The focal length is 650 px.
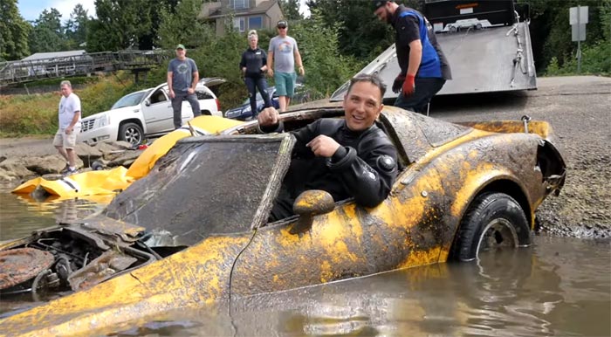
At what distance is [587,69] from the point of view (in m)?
19.1

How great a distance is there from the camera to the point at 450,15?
14180 millimetres

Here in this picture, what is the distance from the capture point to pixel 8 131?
26.7 m

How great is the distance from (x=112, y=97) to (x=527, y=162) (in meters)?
29.7

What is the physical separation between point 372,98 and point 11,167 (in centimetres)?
1008

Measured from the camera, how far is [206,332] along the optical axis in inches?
111

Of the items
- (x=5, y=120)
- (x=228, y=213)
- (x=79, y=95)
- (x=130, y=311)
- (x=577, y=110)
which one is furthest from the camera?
(x=79, y=95)

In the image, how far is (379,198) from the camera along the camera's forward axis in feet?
12.0

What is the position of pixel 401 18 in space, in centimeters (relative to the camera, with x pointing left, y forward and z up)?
(-85, 580, 133)

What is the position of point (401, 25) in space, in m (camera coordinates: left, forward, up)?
(-0.85, 5.80, 1.27)

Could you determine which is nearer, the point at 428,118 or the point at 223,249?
the point at 223,249

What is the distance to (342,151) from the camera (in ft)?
11.4

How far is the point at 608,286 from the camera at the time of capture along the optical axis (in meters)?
3.73

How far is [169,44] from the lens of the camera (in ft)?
113

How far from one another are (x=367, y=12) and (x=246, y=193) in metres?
38.0

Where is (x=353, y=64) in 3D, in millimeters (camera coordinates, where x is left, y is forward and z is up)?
(-1586, 21734, 3478)

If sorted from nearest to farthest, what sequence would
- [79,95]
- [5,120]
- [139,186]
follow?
[139,186], [5,120], [79,95]

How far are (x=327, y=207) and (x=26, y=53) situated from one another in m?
76.9

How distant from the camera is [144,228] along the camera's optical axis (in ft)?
11.7

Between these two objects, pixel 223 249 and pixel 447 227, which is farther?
pixel 447 227

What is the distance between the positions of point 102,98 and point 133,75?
903cm

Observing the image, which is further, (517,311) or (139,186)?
(139,186)

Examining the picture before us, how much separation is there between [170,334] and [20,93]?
150ft
